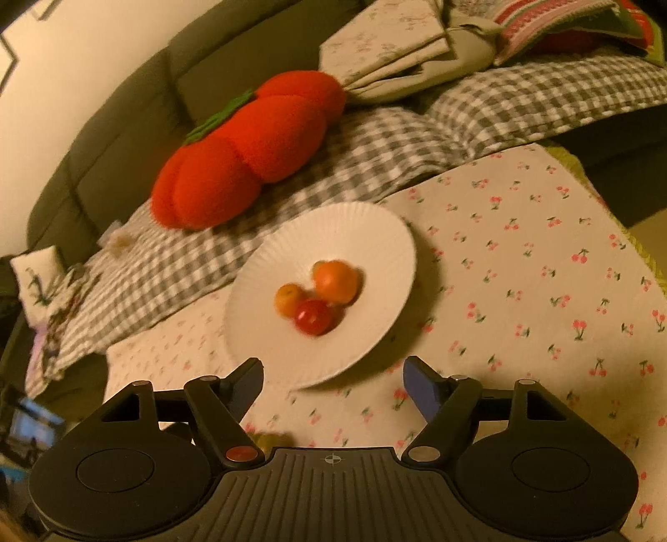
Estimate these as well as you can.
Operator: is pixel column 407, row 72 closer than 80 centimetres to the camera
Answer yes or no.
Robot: yes
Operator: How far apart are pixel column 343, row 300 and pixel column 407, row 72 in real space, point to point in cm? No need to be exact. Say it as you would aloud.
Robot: forty centimetres
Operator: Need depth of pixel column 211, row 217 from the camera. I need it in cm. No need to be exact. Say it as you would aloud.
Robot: thirty-eight centimetres
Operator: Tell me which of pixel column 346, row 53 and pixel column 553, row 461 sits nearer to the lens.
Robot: pixel column 553, row 461
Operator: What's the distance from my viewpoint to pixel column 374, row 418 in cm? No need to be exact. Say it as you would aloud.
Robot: twenty-three centimetres
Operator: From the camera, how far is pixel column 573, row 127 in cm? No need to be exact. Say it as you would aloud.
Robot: twenty-eight centimetres
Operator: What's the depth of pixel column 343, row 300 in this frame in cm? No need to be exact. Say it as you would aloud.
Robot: twenty-nine centimetres
